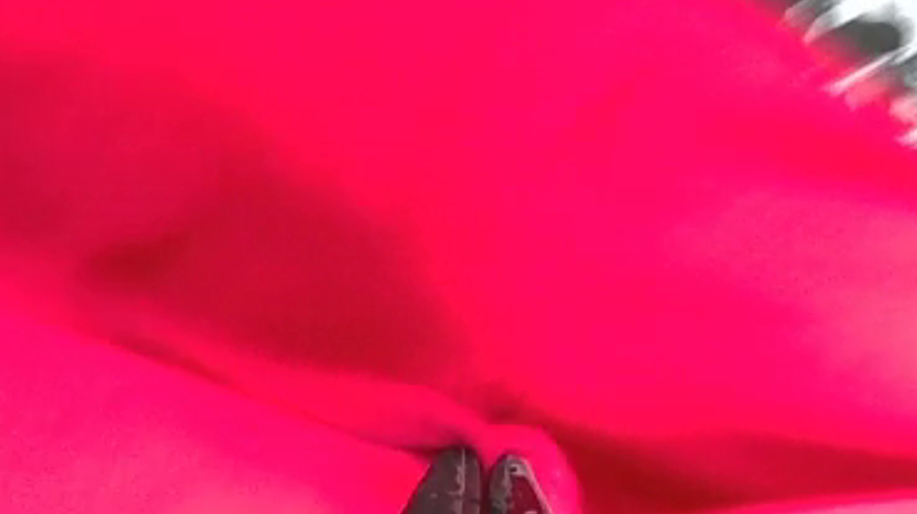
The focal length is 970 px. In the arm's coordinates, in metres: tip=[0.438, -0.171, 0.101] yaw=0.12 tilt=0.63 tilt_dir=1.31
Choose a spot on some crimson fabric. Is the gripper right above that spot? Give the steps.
Crimson fabric: at (195, 147)
Spot straight below the gripper: (399, 343)
Offset right in the image ≈ -0.042 m
Offset up in the image ≈ 0.044 m
Image right, in the arm's axes = (cos(yaw), sin(yaw)) = (cos(0.12), sin(0.12)) = (0.993, 0.120)
Image up, in the arm's axes = (-sin(yaw), cos(yaw)) = (-0.120, 0.993)
Move = offset right × image right + offset up × image up = -0.042 × (0.993, 0.120) + 0.044 × (-0.120, 0.993) = (-0.047, 0.039) m
Goal = tip + move = (0.438, -0.171) + (-0.047, 0.039) = (0.391, -0.132) m
Distance to move = √((-0.047)² + 0.039²) = 0.061 m
Lined up (within 0.02 m)? 0.061 ≥ 0.02, so no
